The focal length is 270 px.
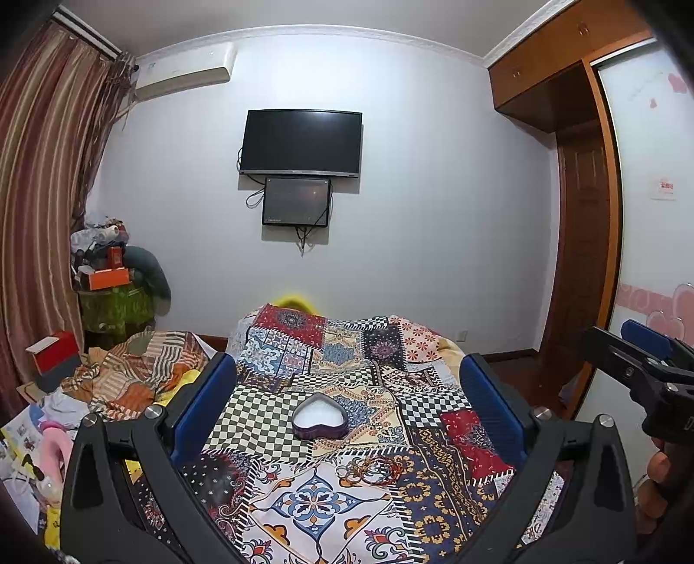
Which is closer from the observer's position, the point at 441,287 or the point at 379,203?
the point at 379,203

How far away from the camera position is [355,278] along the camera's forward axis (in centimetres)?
169.3

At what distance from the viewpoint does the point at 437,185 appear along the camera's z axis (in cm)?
162.7

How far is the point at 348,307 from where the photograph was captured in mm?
1725

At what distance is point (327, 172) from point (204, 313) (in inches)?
48.23

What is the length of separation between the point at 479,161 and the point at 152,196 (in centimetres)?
235.1

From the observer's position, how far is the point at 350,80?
1.443 metres

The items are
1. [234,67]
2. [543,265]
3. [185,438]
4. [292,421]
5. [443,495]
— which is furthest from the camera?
[543,265]

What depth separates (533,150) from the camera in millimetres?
1641

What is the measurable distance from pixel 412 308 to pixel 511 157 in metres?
1.425

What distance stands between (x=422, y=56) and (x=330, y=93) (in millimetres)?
831

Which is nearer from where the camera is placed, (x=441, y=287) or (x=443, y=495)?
(x=443, y=495)

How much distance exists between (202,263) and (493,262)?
2047mm

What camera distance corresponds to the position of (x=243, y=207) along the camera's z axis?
154.0cm

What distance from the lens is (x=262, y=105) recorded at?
142.3 centimetres

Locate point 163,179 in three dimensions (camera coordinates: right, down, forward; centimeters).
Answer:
(-127.6, -69.7, 143.3)

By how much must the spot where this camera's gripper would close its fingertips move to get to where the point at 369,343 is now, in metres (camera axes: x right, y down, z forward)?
(0.081, 0.198, 0.817)

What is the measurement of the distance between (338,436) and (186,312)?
1640mm

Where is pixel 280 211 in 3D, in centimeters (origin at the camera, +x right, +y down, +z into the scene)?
(-39.4, -39.9, 150.1)

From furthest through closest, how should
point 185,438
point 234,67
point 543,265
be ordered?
1. point 543,265
2. point 234,67
3. point 185,438

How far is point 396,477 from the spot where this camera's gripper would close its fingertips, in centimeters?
29.5

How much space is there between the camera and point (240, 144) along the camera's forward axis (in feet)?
4.791

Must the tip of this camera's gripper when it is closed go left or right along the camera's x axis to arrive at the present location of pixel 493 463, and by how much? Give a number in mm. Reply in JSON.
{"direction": "right", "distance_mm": 244}

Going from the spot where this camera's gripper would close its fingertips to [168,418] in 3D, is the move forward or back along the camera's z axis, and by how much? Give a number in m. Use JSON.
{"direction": "back", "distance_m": 0.066}

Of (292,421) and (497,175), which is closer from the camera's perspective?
(292,421)

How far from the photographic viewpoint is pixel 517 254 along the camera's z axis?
1775 mm

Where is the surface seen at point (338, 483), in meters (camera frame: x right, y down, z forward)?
(-0.012, 0.275, 0.283)
